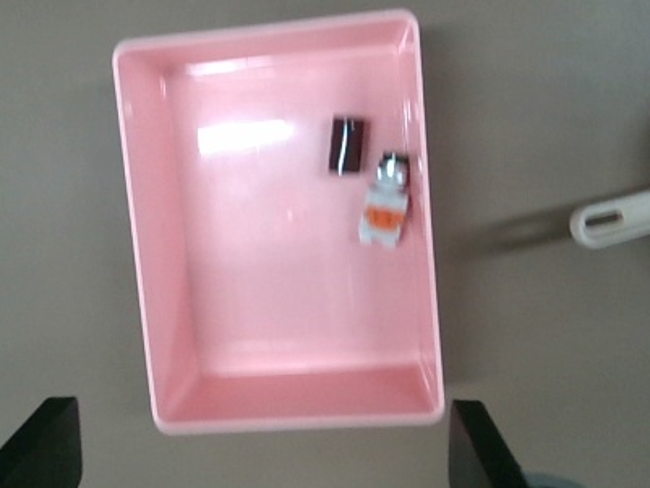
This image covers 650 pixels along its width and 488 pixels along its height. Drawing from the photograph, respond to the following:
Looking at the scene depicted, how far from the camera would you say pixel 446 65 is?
57.1cm

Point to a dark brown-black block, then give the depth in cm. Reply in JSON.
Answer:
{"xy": [346, 145], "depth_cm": 56.5}

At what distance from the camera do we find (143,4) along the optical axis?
0.58m

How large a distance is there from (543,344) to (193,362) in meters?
0.33

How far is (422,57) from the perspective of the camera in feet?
1.88

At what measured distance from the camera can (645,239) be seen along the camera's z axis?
0.58 metres

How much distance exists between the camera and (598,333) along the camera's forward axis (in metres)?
0.60

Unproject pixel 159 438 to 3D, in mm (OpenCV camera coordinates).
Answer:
(-167, 195, 641)

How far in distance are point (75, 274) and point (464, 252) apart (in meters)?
0.38

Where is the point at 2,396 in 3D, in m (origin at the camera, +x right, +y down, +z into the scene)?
(-0.332, 0.157, 0.645)

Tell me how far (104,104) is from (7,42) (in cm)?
11.6

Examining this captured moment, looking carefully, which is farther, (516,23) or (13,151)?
(13,151)

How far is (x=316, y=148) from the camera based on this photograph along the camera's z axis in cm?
58.9

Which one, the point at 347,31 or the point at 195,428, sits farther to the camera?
the point at 195,428

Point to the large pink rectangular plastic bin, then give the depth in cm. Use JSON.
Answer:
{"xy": [145, 240], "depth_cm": 53.5}

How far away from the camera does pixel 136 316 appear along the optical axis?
2.049 feet

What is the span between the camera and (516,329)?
1.979 feet

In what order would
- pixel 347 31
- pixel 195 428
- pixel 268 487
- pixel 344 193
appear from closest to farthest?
pixel 347 31
pixel 195 428
pixel 344 193
pixel 268 487

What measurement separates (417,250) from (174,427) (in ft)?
0.87
